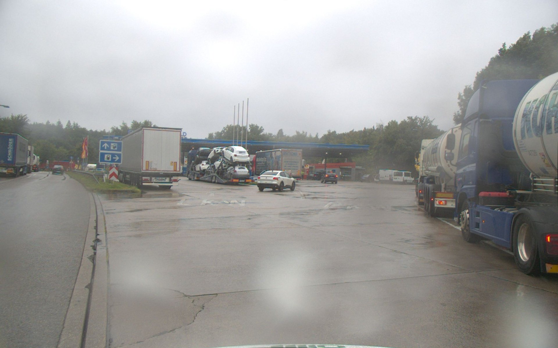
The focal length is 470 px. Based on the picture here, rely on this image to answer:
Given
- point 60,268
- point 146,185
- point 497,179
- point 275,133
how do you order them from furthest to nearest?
1. point 275,133
2. point 146,185
3. point 497,179
4. point 60,268

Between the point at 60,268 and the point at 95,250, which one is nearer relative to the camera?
the point at 60,268

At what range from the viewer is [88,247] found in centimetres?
870

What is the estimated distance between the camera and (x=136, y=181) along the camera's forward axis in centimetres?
3001

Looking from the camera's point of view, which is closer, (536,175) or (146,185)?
(536,175)

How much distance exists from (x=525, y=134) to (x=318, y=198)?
1784 centimetres

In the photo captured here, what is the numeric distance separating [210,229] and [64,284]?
5720 mm

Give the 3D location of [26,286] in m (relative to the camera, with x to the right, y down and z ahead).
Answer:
(-3.22, 1.38, 5.87)

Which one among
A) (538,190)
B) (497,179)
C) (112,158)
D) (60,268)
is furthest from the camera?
(112,158)

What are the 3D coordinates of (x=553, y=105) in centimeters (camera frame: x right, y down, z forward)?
(418, -97, 727)

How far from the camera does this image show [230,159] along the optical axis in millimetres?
46249

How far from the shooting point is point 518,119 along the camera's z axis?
337 inches

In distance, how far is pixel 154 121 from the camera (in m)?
30.9

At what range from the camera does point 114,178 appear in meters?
29.4

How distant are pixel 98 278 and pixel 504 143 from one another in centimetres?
851

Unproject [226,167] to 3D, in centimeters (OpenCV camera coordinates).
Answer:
(-586, -39, 4791)

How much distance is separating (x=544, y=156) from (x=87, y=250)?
803cm

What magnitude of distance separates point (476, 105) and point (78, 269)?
9.07m

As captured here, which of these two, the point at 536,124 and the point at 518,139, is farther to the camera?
the point at 518,139

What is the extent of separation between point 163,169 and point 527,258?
26.7 m

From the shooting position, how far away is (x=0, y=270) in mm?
6702

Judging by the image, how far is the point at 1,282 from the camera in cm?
599

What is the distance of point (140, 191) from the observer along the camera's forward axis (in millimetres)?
27885
